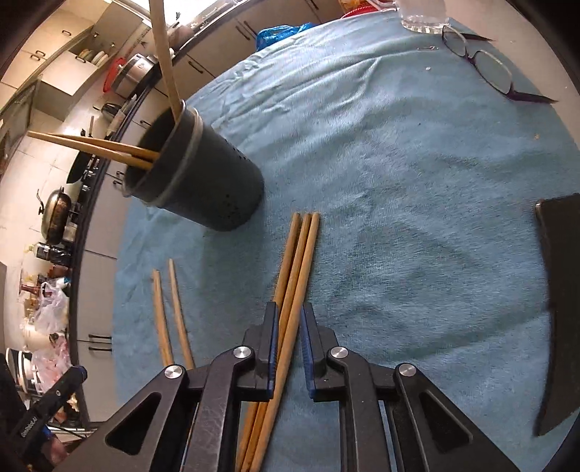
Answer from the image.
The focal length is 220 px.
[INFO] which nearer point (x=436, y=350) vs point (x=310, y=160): point (x=436, y=350)
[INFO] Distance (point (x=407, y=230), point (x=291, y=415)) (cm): 14.9
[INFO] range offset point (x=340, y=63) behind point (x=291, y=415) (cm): 6.0
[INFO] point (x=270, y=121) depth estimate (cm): 21.4
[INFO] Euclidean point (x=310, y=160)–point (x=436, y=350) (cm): 16.7
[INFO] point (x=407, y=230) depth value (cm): 12.3
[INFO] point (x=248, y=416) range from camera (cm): 13.6
